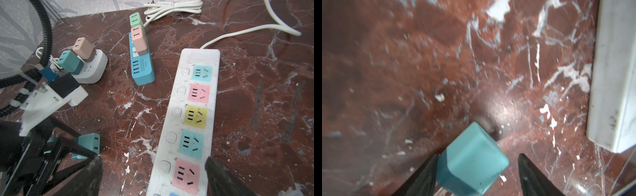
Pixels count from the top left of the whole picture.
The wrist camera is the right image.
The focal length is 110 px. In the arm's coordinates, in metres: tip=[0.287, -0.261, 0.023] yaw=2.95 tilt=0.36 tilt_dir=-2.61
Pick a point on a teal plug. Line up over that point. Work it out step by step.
Teal plug: pixel (471, 159)
Spot straight below the gripper: (477, 161)
Error right in the picture ≈ -0.008 m
Error up in the picture ≈ 0.014 m
Picture right, in the arm's axes = (cos(yaw), sin(yaw)) = (cos(2.95), sin(2.95)) = (-0.982, 0.190)
Picture up, in the arm's axes = (-sin(yaw), cos(yaw)) = (-0.190, -0.982)
Move = error right × picture right + error up × picture up = -0.008 × (-0.982, 0.190) + 0.014 × (-0.190, -0.982) = (0.005, -0.015) m
Goal = tip + move = (0.287, -0.261) + (0.005, -0.015) = (0.292, -0.276) m
Distance to move = √(0.005² + (-0.015)²) = 0.016 m
Lined up to begin with (within 0.02 m)? 0.016 < 0.02, so yes
